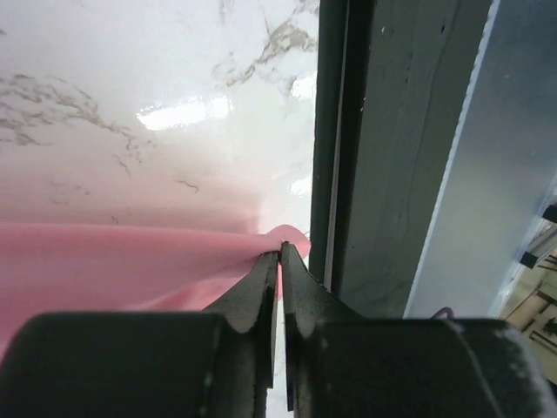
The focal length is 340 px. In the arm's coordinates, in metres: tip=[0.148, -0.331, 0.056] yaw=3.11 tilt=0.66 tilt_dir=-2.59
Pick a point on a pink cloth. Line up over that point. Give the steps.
Pink cloth: pixel (57, 267)
Going straight down, the gripper lands at: (229, 204)
Error right in the image ≈ -0.083 m
Error up in the image ≈ -0.003 m
Image right, in the arm's axes = (cos(yaw), sin(yaw)) = (cos(3.11), sin(3.11)) = (-1.000, 0.032)
Image up, in the arm's axes = (-sin(yaw), cos(yaw)) = (-0.032, -1.000)
Move = error right * image right + error up * image up = -0.083 * (-1.000, 0.032) + (-0.003) * (-0.032, -1.000) = (0.083, 0.000) m
New position = tip + move = (0.148, -0.331) + (0.083, 0.000) = (0.231, -0.331) m
Distance to move = sqrt(0.083^2 + 0.000^2) = 0.083 m
Lined up to begin with (within 0.02 m)? 0.083 >= 0.02, so no
